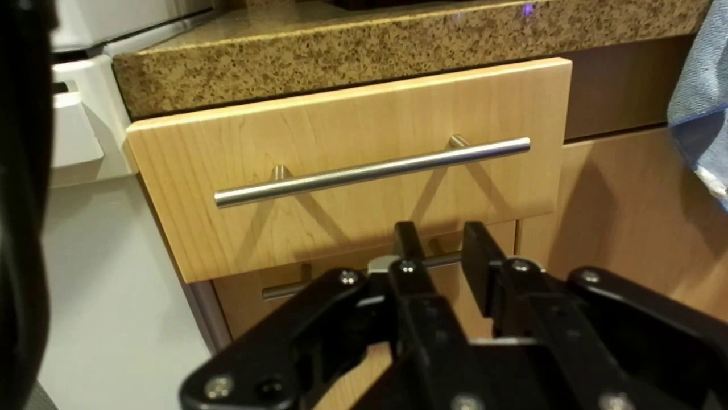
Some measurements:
dist the spot at pixel (x=107, y=293) to the spot at pixel (x=314, y=312) (meters)? Round it. Answer in JSON.
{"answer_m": 0.28}
What's nearer the camera in this picture, the spot at pixel (x=314, y=312) or the spot at pixel (x=391, y=74)? Answer in JSON.
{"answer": "spot at pixel (x=314, y=312)"}
Measure the straight-line distance from the spot at pixel (x=164, y=142) to the spot at pixel (x=391, y=74). Report lengths in meters. Round it. Answer in JSON.
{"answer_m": 0.16}
Which is further off, the spot at pixel (x=380, y=380) or the spot at pixel (x=164, y=142)? Answer in JSON.
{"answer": "spot at pixel (x=164, y=142)"}
How far does the camera sit from the spot at pixel (x=380, y=229) (meters)? Round it. Answer in JSON.
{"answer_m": 0.32}
What's the camera's distance to the spot at pixel (x=107, y=293) (meters)? Round it. Answer in JSON.
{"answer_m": 0.31}
please estimate depth for the spot at pixel (x=177, y=233)
Report lengths in meters. Round it. Answer in JSON.
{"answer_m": 0.29}
Can you estimate how far the spot at pixel (x=380, y=229) is from the spot at pixel (x=380, y=380) (meters)? Round it. Answer in JSON.
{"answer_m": 0.24}
